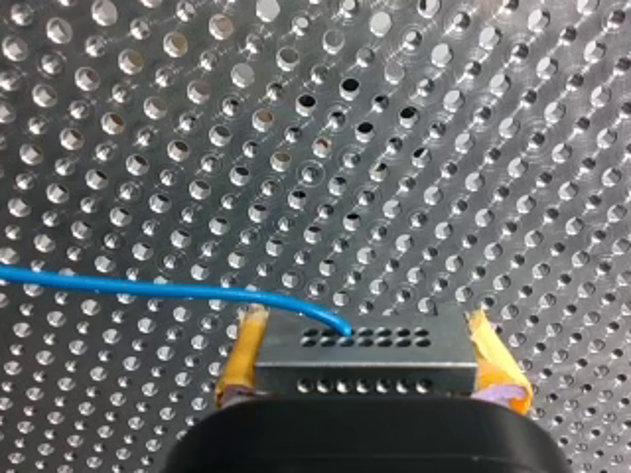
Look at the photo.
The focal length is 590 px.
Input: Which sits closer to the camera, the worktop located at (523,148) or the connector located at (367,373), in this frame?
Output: the connector
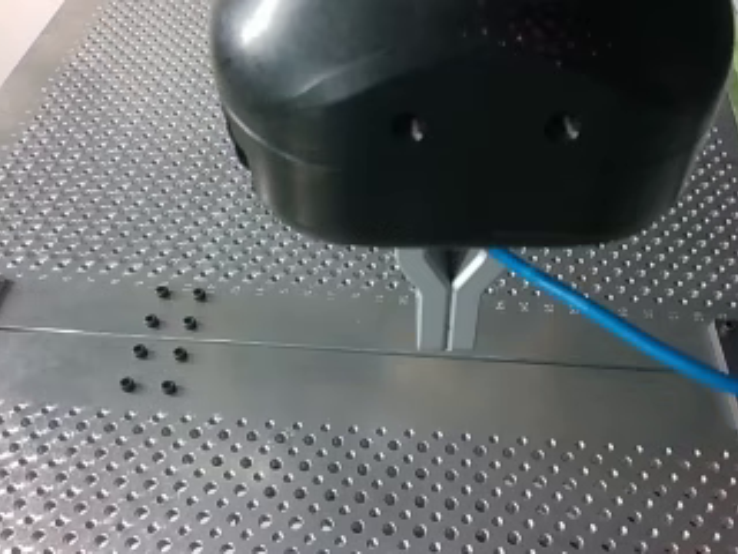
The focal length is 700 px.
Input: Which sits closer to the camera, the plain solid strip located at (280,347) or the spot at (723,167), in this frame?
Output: the plain solid strip located at (280,347)
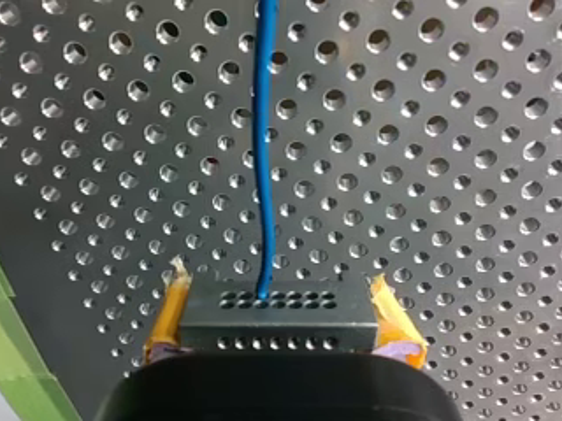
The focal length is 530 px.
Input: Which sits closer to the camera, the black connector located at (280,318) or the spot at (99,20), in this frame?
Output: the black connector located at (280,318)
